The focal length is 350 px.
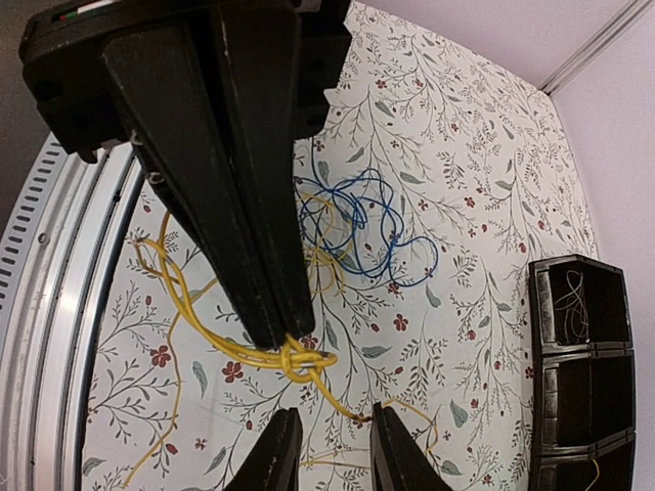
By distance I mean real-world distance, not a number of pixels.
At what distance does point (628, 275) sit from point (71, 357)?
0.79m

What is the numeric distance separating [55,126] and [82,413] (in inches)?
10.26

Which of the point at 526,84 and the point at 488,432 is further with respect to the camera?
the point at 526,84

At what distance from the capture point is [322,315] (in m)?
0.32

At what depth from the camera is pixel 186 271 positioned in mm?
291

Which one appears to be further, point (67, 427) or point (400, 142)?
point (400, 142)

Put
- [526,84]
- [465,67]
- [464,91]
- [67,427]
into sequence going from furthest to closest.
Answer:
[526,84], [465,67], [464,91], [67,427]

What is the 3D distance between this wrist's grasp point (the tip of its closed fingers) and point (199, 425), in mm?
213

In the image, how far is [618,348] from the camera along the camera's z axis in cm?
33.4

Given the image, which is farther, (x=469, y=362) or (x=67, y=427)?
(x=469, y=362)

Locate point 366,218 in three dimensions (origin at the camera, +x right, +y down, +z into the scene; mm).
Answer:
(41, -26, 367)

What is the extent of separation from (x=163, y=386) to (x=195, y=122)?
0.26 metres

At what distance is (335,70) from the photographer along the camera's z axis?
0.11 m

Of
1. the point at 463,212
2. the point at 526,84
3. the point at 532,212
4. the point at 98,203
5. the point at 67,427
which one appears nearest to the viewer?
the point at 67,427

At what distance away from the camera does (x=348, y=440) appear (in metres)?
0.28

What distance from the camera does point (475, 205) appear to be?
43.3cm

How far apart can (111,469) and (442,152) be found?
0.52m

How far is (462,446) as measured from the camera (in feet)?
1.01

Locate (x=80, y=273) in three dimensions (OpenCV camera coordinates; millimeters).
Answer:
(-221, 27, 256)

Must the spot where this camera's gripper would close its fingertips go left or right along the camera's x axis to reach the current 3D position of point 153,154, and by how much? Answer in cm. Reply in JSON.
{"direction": "left", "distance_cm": 3.8}

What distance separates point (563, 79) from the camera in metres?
0.65

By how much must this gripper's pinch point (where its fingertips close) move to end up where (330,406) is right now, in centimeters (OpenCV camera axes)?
(0.0, 9.3, 19.5)

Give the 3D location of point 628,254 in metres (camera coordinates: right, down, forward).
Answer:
(0.537, 0.019, 0.463)

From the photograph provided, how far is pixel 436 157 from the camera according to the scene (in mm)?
441

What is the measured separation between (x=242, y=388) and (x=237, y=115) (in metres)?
0.26

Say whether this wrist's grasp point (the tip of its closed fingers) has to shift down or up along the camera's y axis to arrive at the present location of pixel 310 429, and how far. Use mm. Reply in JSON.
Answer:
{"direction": "down", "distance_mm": 110}

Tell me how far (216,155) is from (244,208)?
1.2cm
